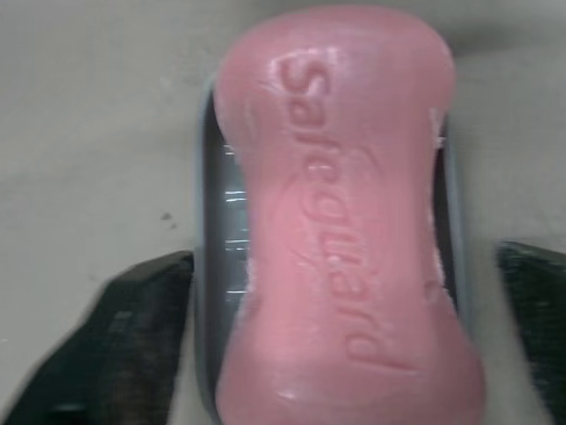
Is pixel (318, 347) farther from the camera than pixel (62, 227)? no
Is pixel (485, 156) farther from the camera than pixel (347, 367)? yes
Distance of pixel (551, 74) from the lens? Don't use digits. four inches
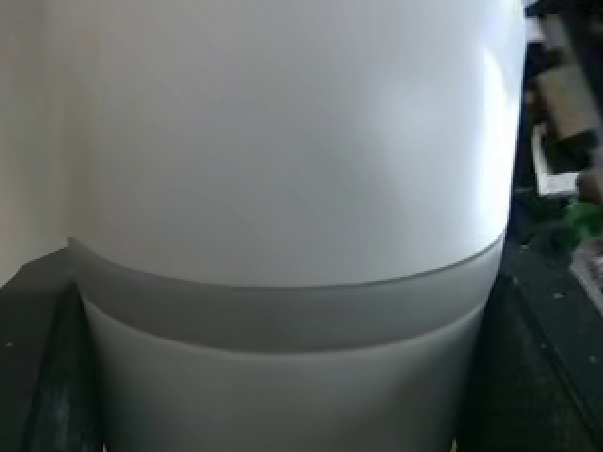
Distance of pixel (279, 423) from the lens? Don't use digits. three inches
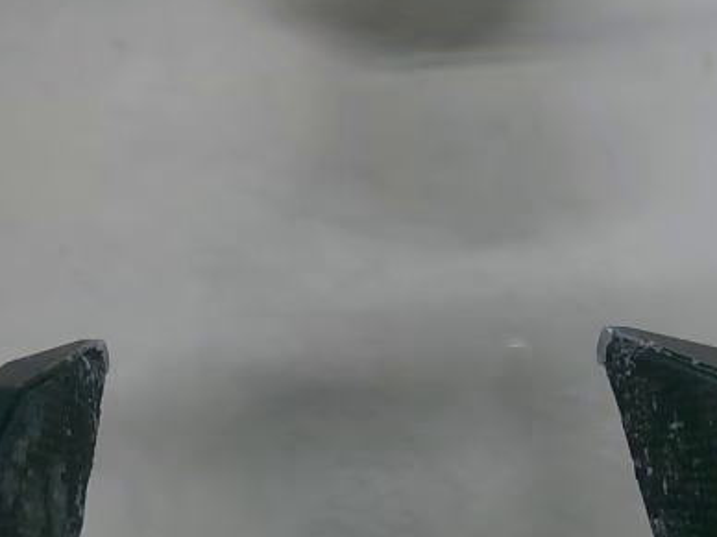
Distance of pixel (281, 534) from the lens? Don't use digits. five inches
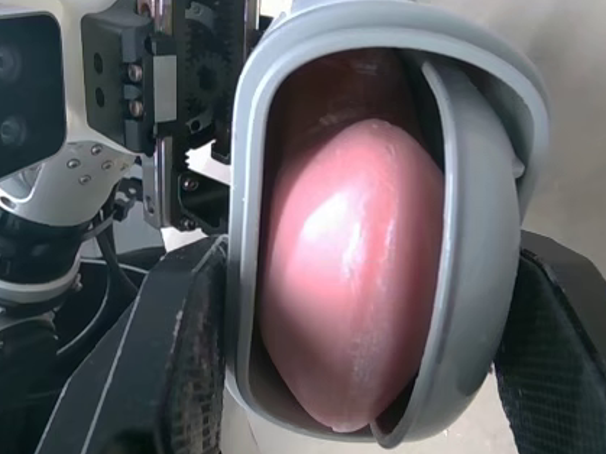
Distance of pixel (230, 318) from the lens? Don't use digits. three inches
